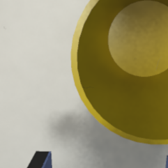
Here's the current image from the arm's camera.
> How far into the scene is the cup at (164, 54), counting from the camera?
8 inches.
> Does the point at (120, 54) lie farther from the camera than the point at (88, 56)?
Yep.
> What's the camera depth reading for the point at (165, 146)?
9 inches.
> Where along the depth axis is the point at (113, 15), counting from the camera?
8 inches.
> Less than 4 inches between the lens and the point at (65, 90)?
Nope.
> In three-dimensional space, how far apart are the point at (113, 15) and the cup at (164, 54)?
2 inches.
